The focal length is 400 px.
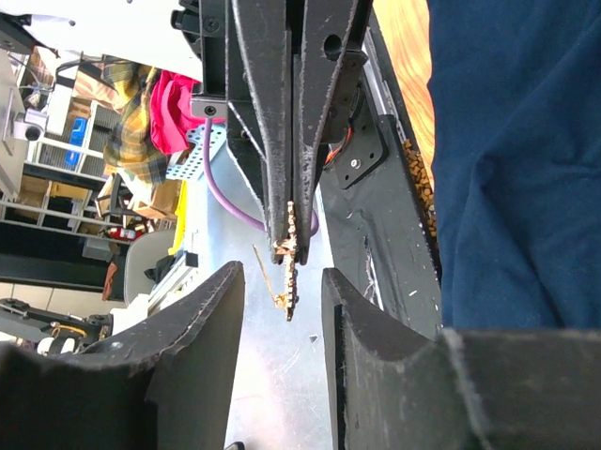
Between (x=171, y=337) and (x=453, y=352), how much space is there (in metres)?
0.062

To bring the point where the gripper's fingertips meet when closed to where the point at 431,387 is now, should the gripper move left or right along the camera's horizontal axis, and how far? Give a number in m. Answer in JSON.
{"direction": "right", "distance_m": 0.018}

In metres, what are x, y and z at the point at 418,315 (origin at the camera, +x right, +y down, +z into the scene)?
(0.098, 0.076, 0.337)

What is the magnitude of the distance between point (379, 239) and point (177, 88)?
49.5 cm

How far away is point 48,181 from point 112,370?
15.651 feet

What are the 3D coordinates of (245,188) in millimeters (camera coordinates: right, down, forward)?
(-91, -60, 665)

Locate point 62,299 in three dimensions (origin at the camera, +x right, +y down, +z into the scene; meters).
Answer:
(-2.122, 0.665, 3.555)

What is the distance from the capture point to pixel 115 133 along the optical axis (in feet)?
2.565

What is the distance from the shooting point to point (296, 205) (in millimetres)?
149

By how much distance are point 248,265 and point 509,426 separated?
0.584 m

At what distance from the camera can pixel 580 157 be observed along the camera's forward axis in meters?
0.252

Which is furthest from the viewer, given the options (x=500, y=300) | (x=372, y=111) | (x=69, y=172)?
(x=69, y=172)

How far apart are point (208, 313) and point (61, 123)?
82.1 centimetres

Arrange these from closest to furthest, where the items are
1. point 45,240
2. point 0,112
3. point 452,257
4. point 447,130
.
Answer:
point 452,257 < point 447,130 < point 0,112 < point 45,240

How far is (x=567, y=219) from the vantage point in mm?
249

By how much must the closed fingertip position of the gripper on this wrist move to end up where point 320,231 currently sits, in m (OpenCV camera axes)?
(0.031, -0.010, 0.320)

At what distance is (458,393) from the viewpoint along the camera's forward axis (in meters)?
0.031

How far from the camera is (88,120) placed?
12.071ft

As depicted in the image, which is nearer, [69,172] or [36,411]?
[36,411]

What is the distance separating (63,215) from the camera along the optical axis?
409.0cm

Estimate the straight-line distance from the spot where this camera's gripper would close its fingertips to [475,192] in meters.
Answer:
0.179

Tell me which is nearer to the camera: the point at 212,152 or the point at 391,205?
the point at 391,205

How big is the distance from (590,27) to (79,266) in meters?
4.169

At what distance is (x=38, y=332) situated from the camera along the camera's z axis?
2.491ft

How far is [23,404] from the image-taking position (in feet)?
0.122

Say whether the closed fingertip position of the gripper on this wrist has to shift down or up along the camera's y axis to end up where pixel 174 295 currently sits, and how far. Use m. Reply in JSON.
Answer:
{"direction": "down", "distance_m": 0.132}

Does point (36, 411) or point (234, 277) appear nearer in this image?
point (36, 411)
